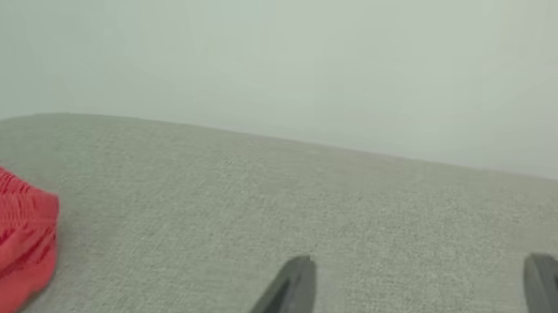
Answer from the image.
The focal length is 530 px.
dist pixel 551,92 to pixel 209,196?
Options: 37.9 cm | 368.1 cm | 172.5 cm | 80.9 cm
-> 37.9 cm
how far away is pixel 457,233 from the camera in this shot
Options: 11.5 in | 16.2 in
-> 11.5 in
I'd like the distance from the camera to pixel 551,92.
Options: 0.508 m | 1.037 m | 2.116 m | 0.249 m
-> 0.508 m
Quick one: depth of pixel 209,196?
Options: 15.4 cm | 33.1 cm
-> 33.1 cm
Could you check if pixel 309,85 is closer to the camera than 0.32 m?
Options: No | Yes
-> No
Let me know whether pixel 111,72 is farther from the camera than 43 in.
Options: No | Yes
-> No
